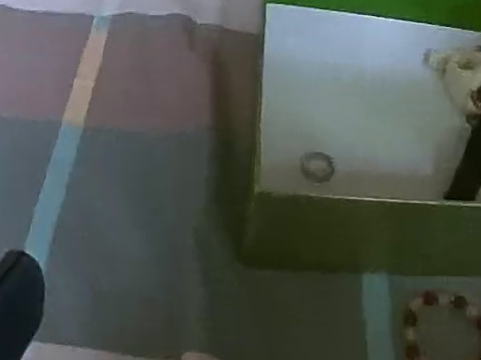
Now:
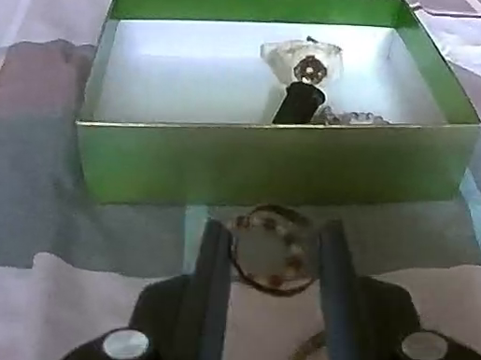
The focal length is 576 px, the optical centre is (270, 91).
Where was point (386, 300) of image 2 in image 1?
on the gripper
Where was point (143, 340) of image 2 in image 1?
on the gripper
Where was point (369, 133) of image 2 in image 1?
out of view
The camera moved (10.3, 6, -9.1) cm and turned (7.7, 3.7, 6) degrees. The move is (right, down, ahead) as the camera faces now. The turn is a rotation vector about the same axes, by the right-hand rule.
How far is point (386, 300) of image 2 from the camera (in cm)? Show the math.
In image 1: it moves with the camera, so can't triangulate
Depth ≈ 8.7 cm
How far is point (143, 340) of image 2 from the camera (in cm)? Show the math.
In image 1: it moves with the camera, so can't triangulate
Depth ≈ 7.6 cm
